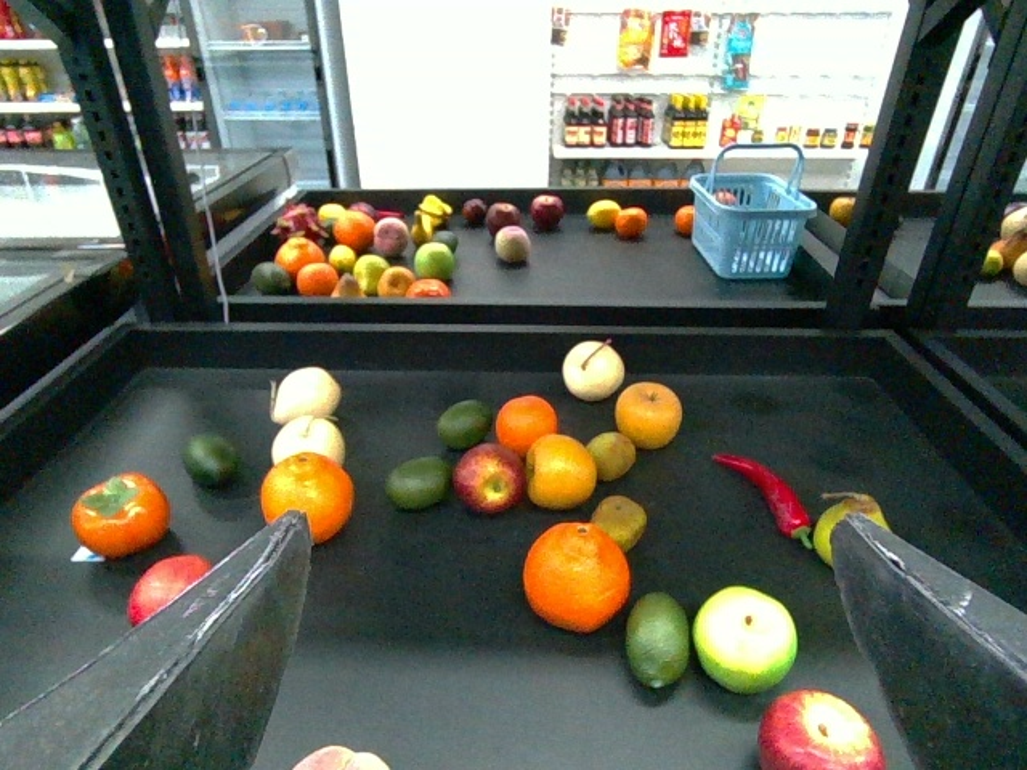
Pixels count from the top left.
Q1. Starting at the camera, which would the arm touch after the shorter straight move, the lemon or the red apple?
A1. the red apple

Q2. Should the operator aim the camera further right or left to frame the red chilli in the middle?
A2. right

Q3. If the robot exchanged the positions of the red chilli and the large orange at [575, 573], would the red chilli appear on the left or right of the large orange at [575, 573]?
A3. left

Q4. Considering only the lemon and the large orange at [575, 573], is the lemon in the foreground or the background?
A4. the background

